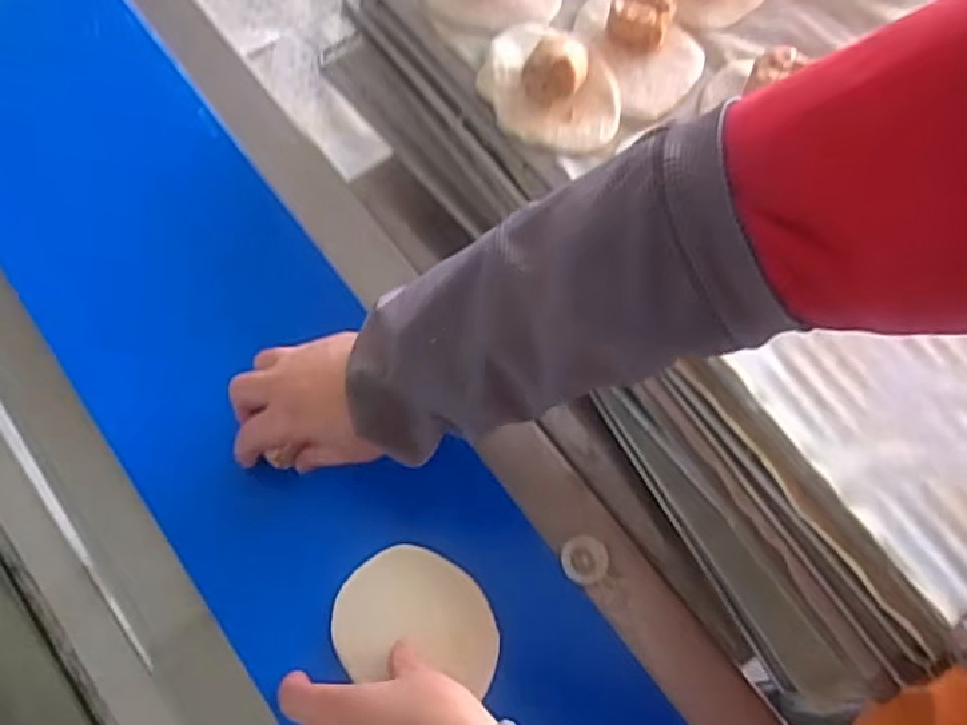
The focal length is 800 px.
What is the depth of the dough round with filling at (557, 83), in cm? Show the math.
Edge pixels: (478, 91), (619, 91)
Actual size ~ 9.2 cm
Size in the image = 619 - 478 = 141 px
Distance from the camera = focal length * actual size / size in the image = 800 * 9.2 / 141 = 52.2 cm
